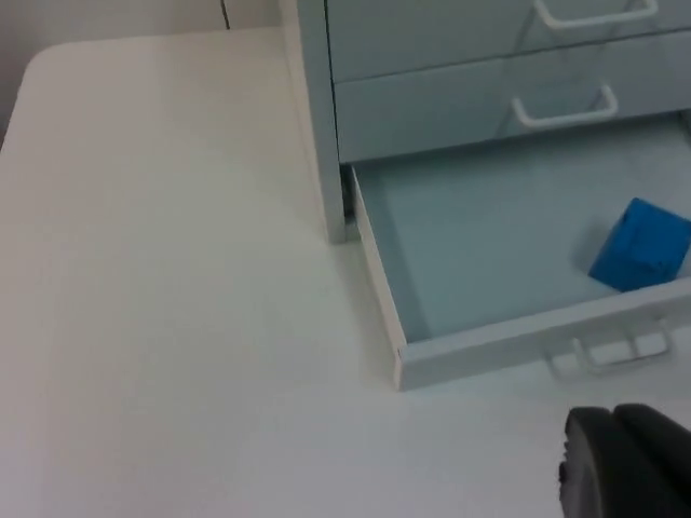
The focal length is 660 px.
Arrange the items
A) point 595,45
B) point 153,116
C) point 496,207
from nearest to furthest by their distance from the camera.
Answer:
1. point 595,45
2. point 496,207
3. point 153,116

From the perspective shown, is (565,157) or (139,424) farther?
(565,157)

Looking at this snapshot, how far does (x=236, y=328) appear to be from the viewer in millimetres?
513

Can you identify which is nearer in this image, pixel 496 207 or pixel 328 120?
pixel 328 120

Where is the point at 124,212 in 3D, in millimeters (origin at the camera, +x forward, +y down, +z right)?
(583, -52, -197)

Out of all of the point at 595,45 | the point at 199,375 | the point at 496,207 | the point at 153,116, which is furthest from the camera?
the point at 153,116

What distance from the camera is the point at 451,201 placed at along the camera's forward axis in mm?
554

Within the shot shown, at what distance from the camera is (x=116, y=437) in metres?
0.47

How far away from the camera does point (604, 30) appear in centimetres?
41.9

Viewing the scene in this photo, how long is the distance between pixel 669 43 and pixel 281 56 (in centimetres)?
38.6

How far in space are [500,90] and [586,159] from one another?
170mm

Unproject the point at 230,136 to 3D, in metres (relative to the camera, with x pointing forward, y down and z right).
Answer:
(0.631, -0.128, -0.114)

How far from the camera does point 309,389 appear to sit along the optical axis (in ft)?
1.58

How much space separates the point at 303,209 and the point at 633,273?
0.27m

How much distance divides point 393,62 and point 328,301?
19.6 cm

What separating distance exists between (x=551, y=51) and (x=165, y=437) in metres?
0.36

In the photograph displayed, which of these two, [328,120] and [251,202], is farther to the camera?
[251,202]

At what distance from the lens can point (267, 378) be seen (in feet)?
1.60

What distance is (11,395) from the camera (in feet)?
1.61

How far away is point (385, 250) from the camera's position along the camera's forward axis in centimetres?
53.0

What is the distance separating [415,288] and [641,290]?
161 millimetres

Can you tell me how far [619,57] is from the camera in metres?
0.44

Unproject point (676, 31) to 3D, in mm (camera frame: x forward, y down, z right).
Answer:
(434, -156, 212)
